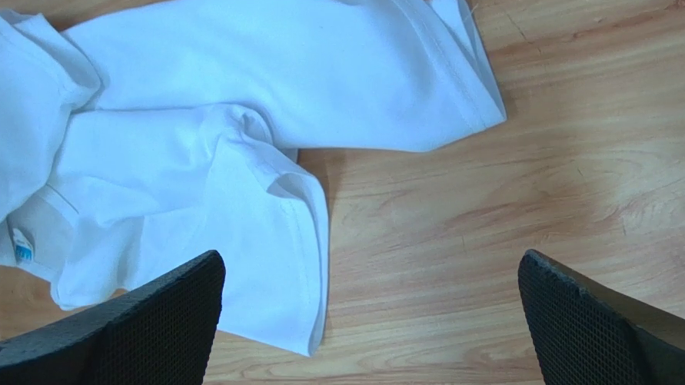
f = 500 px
closer to camera (the surface at column 43, row 300 vs the surface at column 88, row 25) = The surface at column 88, row 25
the surface at column 587, row 249 camera range = 27.8 centimeters
depth reading for the surface at column 420, row 17 = 28.9 centimeters
depth of the surface at column 319, row 245 = 35.0 centimeters
camera-to-surface at column 631, row 303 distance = 9.3 centimeters
the surface at column 548, row 0 depth (from camera) = 27.7 centimeters
